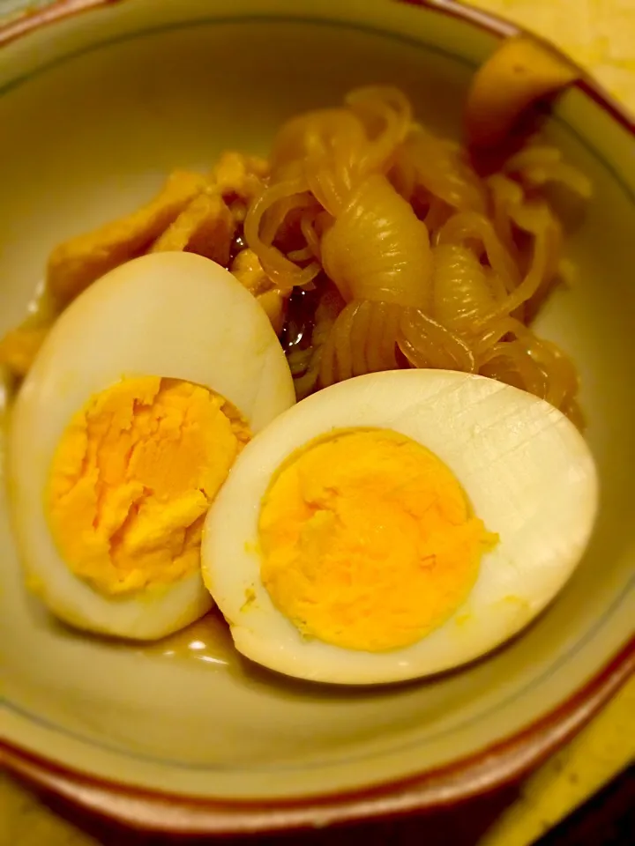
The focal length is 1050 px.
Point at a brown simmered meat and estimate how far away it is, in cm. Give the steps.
Position in the image: (119, 239)
Edge pixels: (48, 286), (204, 177)
Span in the image = sqrt((204 - 48)^2 + (286 - 177)^2) = 190 px
Real span: about 3.0 cm
Distance = focal length * real span / span in the image = 1050 * 3.0 / 190 = 16.6 cm
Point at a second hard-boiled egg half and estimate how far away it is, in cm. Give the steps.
Position in the image: (397, 526)
Edge pixels: (212, 592), (590, 457)
Span in the image = sqrt((590 - 212)^2 + (592 - 457)^2) = 401 px
Real span: about 5.4 cm
Distance = focal length * real span / span in the image = 1050 * 5.4 / 401 = 14.1 cm
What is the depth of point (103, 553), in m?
0.141
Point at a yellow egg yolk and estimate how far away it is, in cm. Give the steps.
Position in the image: (368, 540)
Edge pixels: (269, 487), (466, 595)
Span in the image = sqrt((466 - 269)^2 + (595 - 487)^2) = 225 px
Real span: about 3.0 cm
Distance = focal length * real span / span in the image = 1050 * 3.0 / 225 = 14.0 cm
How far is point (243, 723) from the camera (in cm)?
14.1
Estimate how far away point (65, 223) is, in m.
0.180
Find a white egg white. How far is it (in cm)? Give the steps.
Position in the image: (495, 481)
Edge pixels: (212, 589), (590, 455)
Span in the image = sqrt((590 - 212)^2 + (589 - 455)^2) = 401 px
Real span: about 5.4 cm
Distance = focal length * real span / span in the image = 1050 * 5.4 / 401 = 14.1 cm
